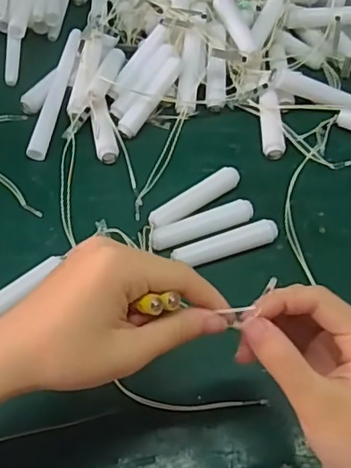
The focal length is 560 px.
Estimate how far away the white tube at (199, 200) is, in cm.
47.4
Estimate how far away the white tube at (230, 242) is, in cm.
44.9
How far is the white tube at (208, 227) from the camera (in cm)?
45.7
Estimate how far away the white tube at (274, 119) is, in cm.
52.2
